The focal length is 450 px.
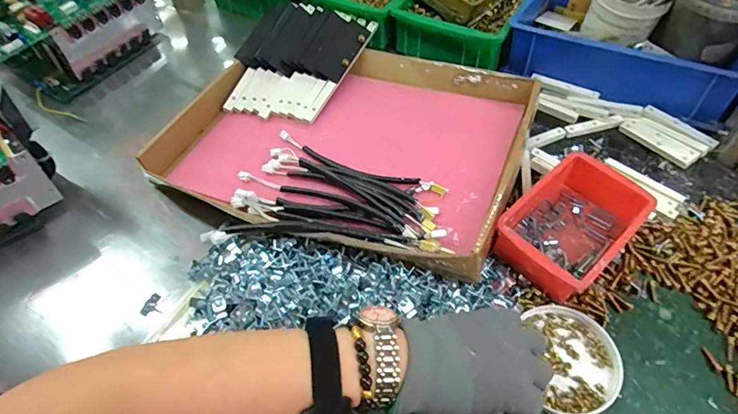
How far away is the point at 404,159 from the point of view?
546 millimetres

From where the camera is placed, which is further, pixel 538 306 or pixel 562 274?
pixel 538 306

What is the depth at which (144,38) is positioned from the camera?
75.9 centimetres

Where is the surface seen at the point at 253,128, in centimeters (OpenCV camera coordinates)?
(-16.0, -10.9, 62.4)

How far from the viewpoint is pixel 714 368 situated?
40.6cm

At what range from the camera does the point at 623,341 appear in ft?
1.40

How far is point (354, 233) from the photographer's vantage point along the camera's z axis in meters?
0.45

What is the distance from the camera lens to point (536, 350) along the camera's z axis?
0.36 m

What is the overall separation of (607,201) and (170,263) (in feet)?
1.60

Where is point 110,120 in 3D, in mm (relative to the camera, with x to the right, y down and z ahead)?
(-413, -139, 716)

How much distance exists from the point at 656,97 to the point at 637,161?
0.10 meters

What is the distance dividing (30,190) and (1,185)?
29mm

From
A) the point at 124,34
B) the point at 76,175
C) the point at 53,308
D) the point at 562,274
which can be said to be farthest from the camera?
the point at 124,34

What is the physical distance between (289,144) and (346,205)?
140mm

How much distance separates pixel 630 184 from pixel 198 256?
1.550 feet

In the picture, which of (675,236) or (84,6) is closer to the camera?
(675,236)

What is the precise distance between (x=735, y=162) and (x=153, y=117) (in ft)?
2.72

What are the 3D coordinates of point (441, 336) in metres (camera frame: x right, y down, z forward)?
(0.055, 0.098, 0.341)

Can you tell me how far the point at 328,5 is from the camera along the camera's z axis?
704mm

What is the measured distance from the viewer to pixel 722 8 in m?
0.54

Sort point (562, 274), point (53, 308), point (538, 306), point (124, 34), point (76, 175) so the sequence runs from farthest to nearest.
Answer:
point (124, 34)
point (76, 175)
point (53, 308)
point (538, 306)
point (562, 274)

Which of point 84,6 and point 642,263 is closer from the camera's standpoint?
point 642,263

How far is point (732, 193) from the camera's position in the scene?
519 mm
